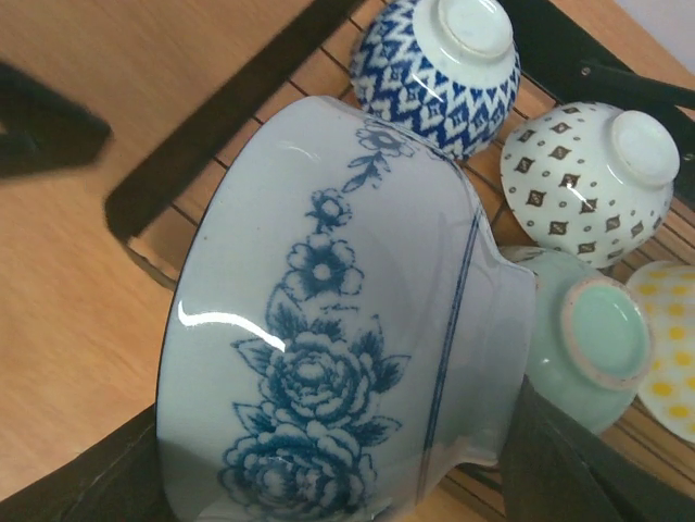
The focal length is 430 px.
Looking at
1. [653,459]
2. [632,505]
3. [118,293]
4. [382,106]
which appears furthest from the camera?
[653,459]

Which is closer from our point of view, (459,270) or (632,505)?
(632,505)

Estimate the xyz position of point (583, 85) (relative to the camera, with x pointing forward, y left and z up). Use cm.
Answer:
(29.8, -16.9, 12.1)

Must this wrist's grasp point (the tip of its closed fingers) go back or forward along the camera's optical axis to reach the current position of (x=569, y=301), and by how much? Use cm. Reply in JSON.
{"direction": "forward", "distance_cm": 9.9}

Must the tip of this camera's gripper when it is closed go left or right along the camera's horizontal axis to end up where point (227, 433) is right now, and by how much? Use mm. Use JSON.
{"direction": "left", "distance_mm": 19}

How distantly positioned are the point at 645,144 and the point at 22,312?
0.35m

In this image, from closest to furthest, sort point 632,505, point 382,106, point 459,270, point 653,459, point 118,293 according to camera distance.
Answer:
1. point 632,505
2. point 459,270
3. point 118,293
4. point 382,106
5. point 653,459

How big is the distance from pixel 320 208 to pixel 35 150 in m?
0.07

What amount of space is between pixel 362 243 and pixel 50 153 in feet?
0.26

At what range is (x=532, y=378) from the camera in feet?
0.65

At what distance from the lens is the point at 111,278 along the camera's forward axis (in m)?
0.23

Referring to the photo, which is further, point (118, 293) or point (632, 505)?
point (118, 293)

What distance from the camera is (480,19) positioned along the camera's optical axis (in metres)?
0.24

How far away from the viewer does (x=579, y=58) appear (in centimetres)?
28.9

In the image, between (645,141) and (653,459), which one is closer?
(645,141)

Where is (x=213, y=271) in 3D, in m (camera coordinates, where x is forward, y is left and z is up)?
(0.067, 0.020, -0.002)

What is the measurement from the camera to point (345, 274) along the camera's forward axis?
0.224 feet

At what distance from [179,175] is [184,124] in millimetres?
36

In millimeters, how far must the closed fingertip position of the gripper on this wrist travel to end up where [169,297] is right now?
168

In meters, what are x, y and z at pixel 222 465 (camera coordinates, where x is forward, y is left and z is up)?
(0.070, 0.020, -0.034)

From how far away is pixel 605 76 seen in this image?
0.929 ft

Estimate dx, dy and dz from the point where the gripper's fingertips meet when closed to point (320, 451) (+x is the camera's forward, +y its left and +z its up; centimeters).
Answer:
(-2.7, 0.4, 0.3)

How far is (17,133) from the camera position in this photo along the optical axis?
0.09 metres

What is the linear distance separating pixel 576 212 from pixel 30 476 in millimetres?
313

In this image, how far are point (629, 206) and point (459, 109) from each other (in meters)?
0.11

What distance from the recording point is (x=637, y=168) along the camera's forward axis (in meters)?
0.24

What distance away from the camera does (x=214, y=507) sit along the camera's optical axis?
0.07 m
